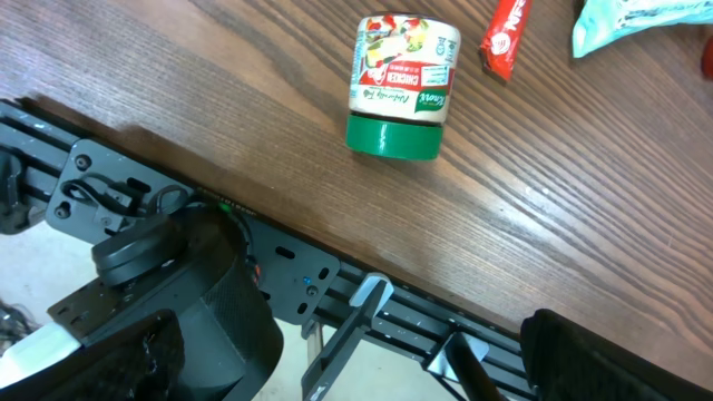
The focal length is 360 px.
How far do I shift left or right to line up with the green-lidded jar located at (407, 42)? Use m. Right by 0.030 meters.
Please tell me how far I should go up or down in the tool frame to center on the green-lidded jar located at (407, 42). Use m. Up by 0.063 meters.
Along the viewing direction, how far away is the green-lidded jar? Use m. About 0.209 meters.
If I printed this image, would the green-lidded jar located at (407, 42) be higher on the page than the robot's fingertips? Yes.
